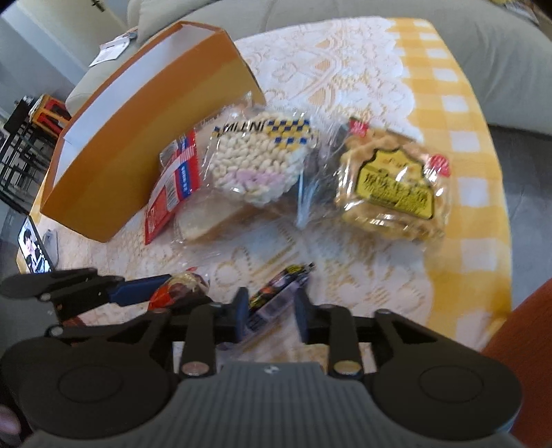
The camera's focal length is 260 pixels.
Which would the camera see as farther away: the puffed-rice cake pack at (255, 162) or the surface at (159, 228)?
=> The surface at (159, 228).
Which lies at the greater depth: the orange box at (145, 138) or the dark snack bar at (276, 289)?
=> The orange box.
how far the puffed-rice cake pack at (255, 162) from the yellow-label biscuit pack at (393, 186)
Round it.
=> 4 in.
